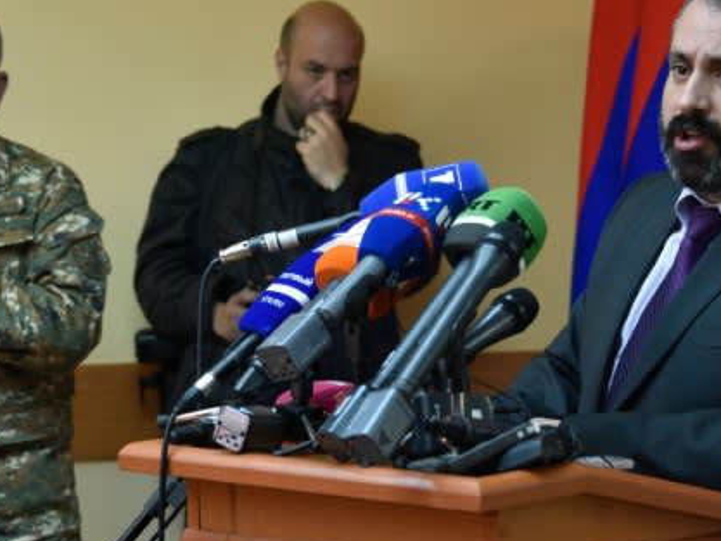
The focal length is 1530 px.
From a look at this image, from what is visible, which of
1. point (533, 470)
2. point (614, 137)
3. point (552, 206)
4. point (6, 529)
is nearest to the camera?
point (533, 470)

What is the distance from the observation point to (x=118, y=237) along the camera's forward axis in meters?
4.04

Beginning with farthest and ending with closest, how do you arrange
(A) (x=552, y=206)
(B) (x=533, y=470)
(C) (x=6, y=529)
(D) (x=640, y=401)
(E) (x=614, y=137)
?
(A) (x=552, y=206)
(E) (x=614, y=137)
(C) (x=6, y=529)
(D) (x=640, y=401)
(B) (x=533, y=470)

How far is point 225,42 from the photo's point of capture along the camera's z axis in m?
4.10

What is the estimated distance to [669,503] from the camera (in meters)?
1.54

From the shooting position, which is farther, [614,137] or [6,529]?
[614,137]

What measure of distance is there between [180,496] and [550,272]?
2821 millimetres

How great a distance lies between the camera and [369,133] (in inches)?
154

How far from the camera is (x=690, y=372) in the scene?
1933mm

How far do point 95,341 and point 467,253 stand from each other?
62.5 inches

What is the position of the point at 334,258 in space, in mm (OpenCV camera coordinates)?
(-26, -12, 1522)

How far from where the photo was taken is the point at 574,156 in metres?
4.41

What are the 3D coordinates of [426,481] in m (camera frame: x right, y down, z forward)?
(0.06, 0.19, 1.39)

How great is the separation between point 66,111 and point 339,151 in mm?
792

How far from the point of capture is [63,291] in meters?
2.95

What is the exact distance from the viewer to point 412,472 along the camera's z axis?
142 centimetres

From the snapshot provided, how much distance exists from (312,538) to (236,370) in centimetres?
18

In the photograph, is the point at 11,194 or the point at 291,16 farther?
the point at 291,16

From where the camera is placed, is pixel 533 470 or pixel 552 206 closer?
pixel 533 470

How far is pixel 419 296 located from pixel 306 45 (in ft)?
2.60

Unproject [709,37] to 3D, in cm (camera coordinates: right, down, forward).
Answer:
(46, -31, 199)

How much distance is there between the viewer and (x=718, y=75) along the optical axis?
2.02m

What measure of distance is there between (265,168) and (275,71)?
19.4 inches
